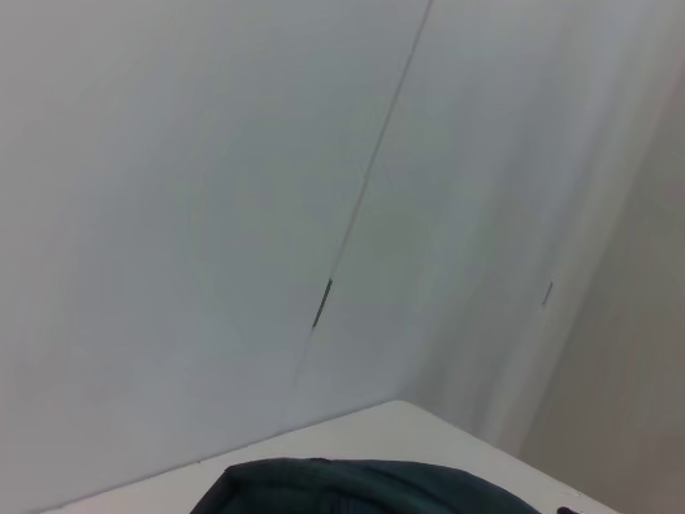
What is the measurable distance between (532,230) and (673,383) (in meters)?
0.630

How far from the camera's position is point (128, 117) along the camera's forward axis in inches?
15.01

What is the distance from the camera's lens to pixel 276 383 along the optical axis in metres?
0.610

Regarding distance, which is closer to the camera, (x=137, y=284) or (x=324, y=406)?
(x=137, y=284)

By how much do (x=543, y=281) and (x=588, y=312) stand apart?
0.400 m

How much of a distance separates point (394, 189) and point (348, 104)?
0.125m

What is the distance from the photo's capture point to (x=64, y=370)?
411 mm

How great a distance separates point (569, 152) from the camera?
1045mm

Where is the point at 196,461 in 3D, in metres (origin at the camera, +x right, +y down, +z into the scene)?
(-0.103, 0.144, 0.560)

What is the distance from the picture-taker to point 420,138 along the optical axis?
659 mm

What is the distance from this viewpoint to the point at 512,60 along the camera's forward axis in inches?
29.84

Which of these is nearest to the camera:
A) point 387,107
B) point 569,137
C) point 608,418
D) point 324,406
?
point 387,107

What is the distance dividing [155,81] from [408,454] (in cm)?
45.3

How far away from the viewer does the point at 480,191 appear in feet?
2.697

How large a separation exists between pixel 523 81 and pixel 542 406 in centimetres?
93.6

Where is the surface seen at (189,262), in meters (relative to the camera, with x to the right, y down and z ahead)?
(-0.090, 0.003, 0.463)

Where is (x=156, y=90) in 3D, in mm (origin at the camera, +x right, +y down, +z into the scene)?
(-92, -83, 390)

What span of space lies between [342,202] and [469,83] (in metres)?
0.192

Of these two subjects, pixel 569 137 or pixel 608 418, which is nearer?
pixel 569 137

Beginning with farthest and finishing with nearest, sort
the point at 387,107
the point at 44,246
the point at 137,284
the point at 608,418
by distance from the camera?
the point at 608,418 > the point at 387,107 > the point at 137,284 > the point at 44,246

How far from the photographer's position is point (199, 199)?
44.9 cm

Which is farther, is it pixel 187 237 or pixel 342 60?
pixel 342 60

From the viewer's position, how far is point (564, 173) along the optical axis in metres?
1.066
